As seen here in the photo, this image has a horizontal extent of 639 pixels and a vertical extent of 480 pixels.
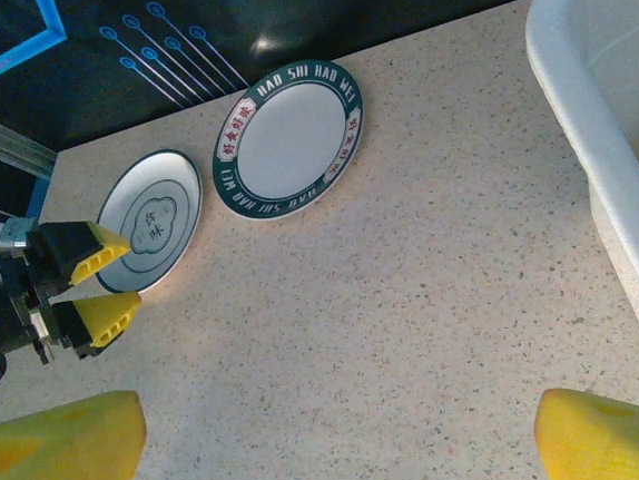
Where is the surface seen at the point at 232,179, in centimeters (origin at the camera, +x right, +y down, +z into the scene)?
(-9.2, -6.4, 46.7)

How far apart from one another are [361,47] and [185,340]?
35.1cm

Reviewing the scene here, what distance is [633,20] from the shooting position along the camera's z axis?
0.601 feet

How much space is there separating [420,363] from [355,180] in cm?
17.2

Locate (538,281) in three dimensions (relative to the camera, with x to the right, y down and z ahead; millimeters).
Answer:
(152, 29, 297)

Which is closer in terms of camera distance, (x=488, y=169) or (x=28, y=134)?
(x=488, y=169)

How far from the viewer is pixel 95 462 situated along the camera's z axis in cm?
7.7

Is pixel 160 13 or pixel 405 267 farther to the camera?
pixel 160 13

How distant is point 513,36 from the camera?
1.208 feet

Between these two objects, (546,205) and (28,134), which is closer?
(546,205)

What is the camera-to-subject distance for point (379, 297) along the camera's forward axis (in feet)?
1.156

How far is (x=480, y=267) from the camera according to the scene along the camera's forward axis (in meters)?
0.320

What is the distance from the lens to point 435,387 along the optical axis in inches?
12.13

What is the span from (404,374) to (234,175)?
273 millimetres

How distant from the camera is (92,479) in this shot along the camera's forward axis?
0.250 ft

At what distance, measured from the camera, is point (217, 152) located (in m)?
0.485

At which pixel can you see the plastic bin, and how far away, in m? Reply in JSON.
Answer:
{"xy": [581, 124], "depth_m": 0.142}

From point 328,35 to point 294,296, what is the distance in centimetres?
26.6
